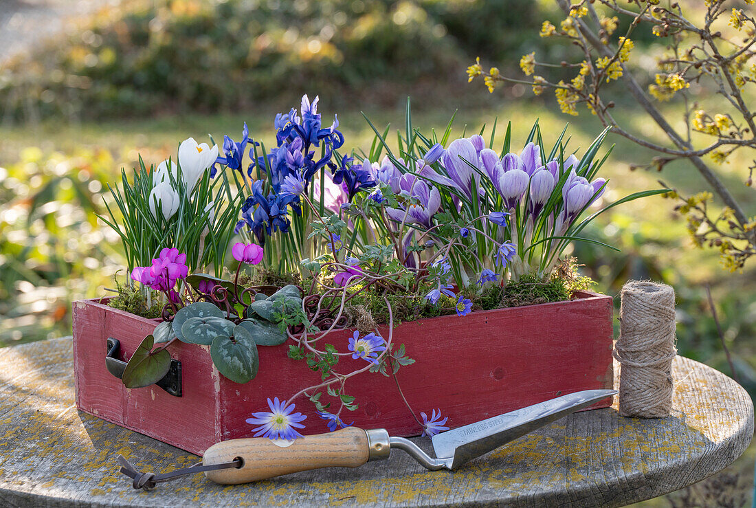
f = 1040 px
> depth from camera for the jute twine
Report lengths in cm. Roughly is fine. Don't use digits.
Eighty-two centimetres
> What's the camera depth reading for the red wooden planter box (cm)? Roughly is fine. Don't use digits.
Eighty-two centimetres
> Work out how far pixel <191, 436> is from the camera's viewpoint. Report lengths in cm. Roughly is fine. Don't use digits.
Seventy-nine centimetres
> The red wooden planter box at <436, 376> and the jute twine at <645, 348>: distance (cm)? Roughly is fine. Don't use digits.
Seventeen centimetres
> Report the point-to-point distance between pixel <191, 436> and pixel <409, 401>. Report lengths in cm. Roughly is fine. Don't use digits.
Seventeen centimetres
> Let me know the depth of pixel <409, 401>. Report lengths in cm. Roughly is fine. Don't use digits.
Eighty-two centimetres
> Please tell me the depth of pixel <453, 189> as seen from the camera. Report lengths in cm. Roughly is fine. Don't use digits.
Eighty-four centimetres
